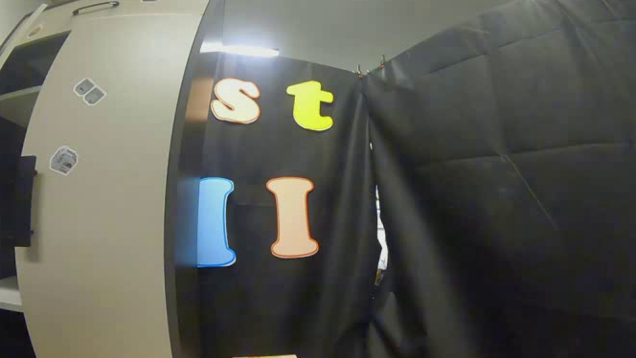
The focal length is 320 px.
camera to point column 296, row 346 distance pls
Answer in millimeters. 922 millimeters or so.
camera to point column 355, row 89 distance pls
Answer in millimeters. 1409 millimeters or so.
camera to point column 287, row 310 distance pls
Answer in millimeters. 950 millimeters or so.
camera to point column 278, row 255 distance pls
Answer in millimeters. 995 millimeters or so.
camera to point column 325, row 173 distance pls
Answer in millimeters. 1180 millimeters or so.
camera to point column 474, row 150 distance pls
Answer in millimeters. 772 millimeters or so.
